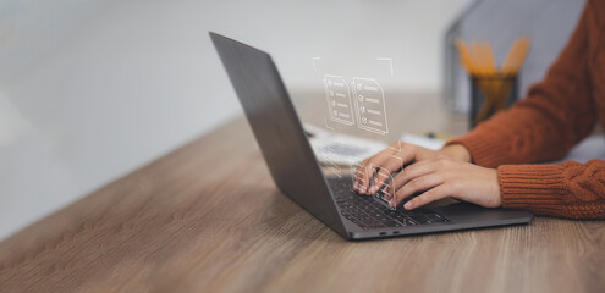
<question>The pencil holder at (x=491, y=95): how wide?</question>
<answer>Around 78 mm, I'd say.</answer>
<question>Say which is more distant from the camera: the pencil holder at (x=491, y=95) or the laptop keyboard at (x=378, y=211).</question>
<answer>The farther one is the pencil holder.</answer>
